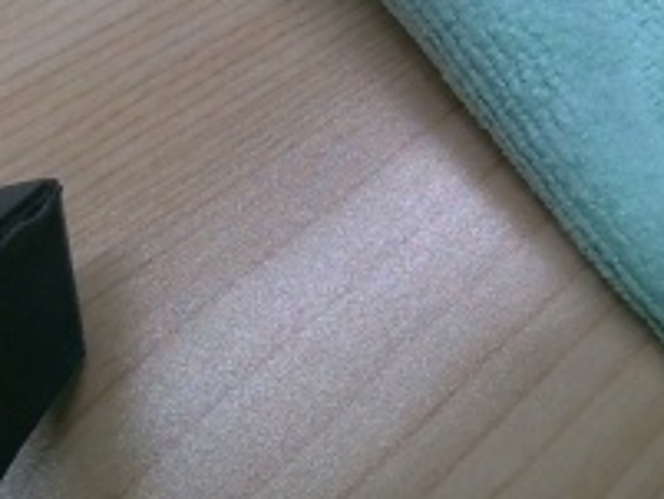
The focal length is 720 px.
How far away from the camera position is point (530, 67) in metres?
0.093

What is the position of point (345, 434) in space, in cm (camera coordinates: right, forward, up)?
(0.2, 9.4, -2.4)

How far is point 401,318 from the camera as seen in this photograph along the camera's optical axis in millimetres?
99

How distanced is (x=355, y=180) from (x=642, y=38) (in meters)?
0.047

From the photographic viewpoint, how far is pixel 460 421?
3.70 inches

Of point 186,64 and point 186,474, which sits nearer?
point 186,474

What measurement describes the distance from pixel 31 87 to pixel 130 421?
56 mm

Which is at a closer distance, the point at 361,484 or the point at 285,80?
the point at 361,484

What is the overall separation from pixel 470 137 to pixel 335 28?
30mm

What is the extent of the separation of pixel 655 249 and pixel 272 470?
0.056 metres

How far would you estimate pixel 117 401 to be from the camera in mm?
96

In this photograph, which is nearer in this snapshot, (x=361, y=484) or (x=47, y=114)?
(x=361, y=484)

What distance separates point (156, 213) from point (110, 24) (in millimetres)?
36

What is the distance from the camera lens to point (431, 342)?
9.8 centimetres

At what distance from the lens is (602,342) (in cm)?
9.7

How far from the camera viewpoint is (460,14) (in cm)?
9.5

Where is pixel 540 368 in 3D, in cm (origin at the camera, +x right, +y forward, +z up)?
(2.8, 9.6, -1.6)

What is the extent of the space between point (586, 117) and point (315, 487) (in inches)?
2.33

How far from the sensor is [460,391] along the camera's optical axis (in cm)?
9.5

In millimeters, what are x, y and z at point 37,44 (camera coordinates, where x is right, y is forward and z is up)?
(-47, 117, 33)

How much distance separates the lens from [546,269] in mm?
101
